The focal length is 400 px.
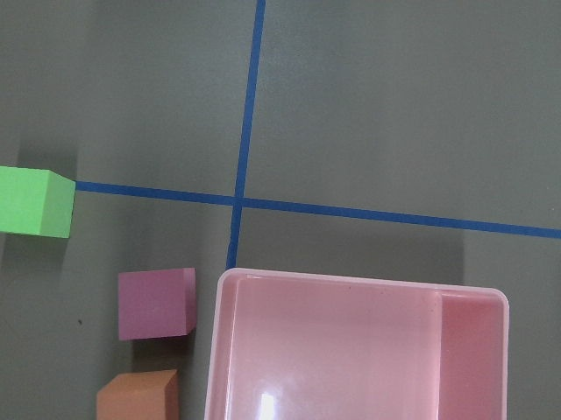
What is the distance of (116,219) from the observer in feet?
1.41

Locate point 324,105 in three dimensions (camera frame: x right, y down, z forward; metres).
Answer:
(0.050, -0.116, 0.455)

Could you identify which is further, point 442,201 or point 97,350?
point 442,201

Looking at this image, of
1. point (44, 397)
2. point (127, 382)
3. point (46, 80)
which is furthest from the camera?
point (46, 80)

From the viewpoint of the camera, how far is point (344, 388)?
422 mm

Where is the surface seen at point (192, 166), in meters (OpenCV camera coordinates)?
(-0.096, -0.046, 0.440)

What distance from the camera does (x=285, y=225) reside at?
43.9cm

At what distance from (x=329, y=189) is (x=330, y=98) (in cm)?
10.4

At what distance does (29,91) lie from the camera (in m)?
0.44

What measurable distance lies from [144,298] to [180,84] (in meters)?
0.24

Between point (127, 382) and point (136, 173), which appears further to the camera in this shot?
point (136, 173)

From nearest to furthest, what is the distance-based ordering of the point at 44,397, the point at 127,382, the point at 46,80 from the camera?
the point at 127,382 → the point at 44,397 → the point at 46,80

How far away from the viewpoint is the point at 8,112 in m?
0.44

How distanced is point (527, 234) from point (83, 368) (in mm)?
498

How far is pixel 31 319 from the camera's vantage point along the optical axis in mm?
415

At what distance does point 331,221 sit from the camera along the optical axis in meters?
0.44

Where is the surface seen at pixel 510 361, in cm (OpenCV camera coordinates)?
(24.9, 16.7, 43.7)

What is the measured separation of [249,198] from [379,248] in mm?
152

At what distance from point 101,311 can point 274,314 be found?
180 mm

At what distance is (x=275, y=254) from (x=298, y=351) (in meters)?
0.10

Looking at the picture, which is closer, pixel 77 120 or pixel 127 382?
pixel 127 382

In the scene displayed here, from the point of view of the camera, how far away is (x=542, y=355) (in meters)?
0.44

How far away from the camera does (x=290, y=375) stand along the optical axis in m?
0.42
